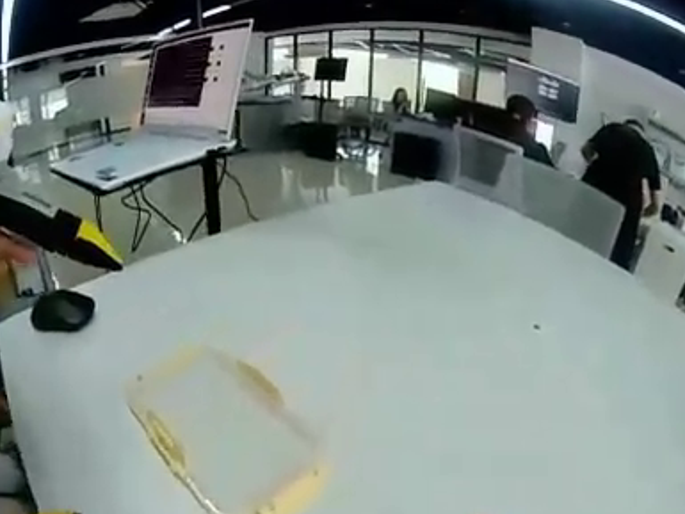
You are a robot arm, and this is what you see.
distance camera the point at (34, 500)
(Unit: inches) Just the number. 6.7
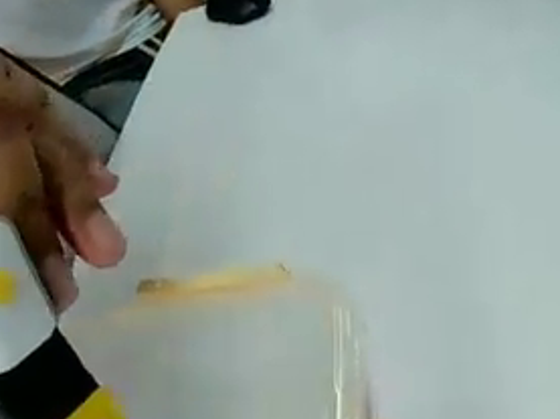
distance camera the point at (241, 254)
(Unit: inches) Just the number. 10.0
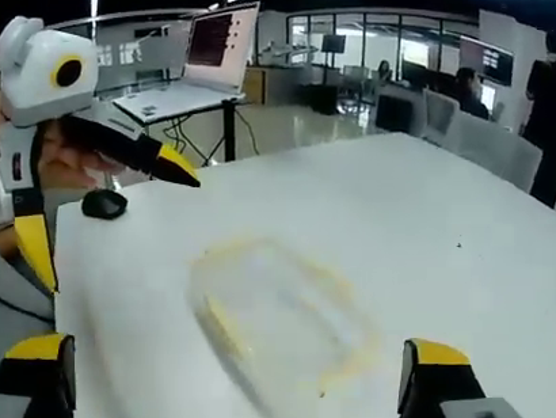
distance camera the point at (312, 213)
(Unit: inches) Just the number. 19.5
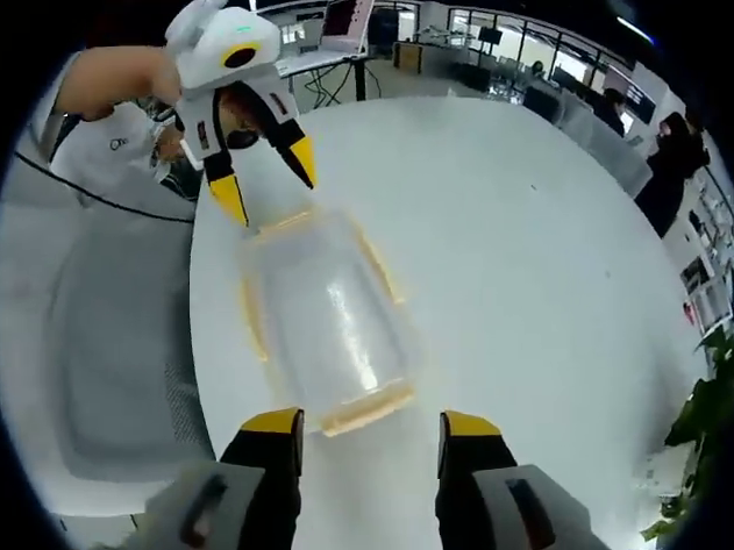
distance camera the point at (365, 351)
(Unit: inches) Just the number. 8.8
